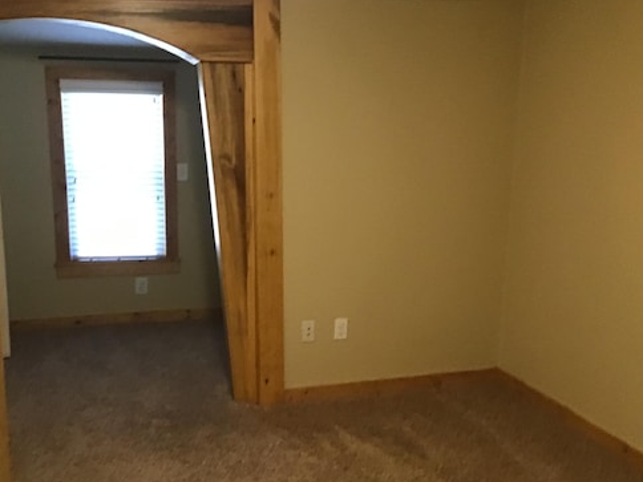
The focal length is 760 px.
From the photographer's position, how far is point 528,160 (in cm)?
401

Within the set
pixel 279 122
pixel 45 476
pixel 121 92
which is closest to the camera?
pixel 45 476

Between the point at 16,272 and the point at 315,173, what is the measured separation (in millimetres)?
2650

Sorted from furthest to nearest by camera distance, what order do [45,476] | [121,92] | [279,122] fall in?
[121,92] > [279,122] > [45,476]

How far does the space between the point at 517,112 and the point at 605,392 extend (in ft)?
4.97

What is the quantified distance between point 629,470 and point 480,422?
0.72 metres

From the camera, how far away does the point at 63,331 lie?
17.3 ft

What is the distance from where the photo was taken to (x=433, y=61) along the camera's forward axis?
154 inches

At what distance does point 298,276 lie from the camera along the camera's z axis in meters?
3.88

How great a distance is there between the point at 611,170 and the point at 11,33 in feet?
11.2

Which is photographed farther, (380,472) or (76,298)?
(76,298)

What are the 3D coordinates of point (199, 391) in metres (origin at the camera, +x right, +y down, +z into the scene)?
(-0.67, 0.82, 4.12)

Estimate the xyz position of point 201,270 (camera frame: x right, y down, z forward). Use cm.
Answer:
(-90, 22, 566)

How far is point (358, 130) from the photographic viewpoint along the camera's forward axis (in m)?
3.84

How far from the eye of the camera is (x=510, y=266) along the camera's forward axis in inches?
165

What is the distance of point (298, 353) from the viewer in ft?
13.0

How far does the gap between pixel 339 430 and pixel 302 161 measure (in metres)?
1.33

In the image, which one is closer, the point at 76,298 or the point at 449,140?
the point at 449,140

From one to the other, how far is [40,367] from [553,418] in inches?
115

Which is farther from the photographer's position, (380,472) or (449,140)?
(449,140)

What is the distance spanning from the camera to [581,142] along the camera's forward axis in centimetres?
362

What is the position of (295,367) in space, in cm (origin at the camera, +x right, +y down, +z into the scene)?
(-14, 66, 396)

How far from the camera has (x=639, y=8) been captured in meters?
3.23
